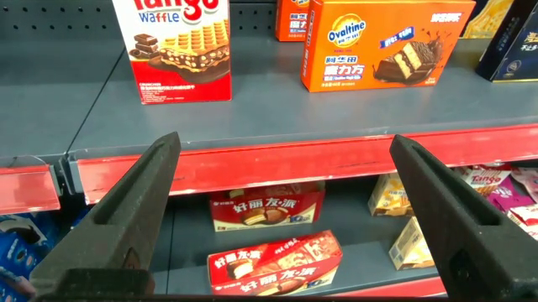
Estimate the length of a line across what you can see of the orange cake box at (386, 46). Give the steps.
True size ≈ 17.3 cm
Edge pixels: (305, 46), (454, 46)
Size in pixels = 454 − 305 = 149 px
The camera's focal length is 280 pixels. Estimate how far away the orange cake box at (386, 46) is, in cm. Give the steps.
Depth = focal length × true size / size in pixels = 280 × 17.3 / 149 = 32.5 cm
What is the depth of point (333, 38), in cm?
28.7
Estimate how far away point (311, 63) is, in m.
0.306
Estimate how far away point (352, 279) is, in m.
0.565
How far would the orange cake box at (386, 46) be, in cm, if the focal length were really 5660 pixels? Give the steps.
Depth = focal length × true size / size in pixels = 5660 × 17.3 / 149 = 657.2 cm
